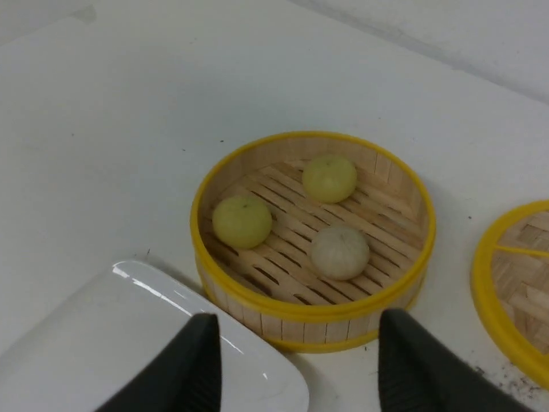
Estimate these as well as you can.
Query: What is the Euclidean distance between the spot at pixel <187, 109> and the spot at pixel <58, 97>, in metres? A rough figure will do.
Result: About 0.19 metres.
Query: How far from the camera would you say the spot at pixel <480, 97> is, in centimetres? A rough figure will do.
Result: It's about 69 centimetres away.
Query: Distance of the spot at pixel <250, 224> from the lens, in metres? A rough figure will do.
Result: Maybe 0.47 metres.
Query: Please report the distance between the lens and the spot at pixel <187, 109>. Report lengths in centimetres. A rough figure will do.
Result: The spot at pixel <187, 109> sits about 70 centimetres away.
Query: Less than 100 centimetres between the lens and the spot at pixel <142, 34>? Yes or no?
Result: yes
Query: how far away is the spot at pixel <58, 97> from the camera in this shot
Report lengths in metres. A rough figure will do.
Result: 0.73 metres.
